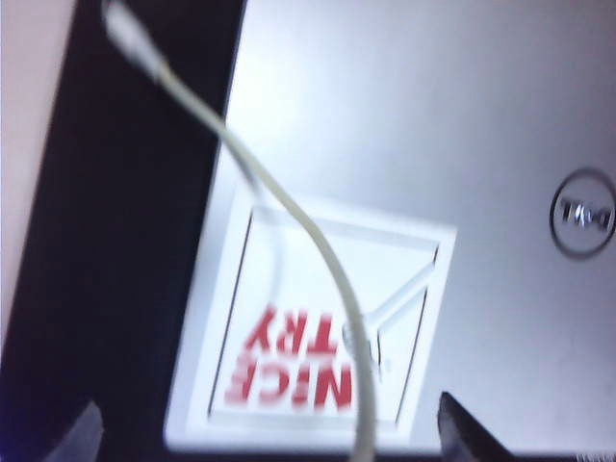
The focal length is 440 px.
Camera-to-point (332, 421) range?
The range from the camera to point (332, 421) is 17.7 cm.
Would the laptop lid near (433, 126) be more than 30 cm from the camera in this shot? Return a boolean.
false
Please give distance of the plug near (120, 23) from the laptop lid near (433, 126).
The estimated distance from the laptop lid near (433, 126) to the plug near (120, 23) is 12.3 cm.
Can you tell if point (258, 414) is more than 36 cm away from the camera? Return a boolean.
false
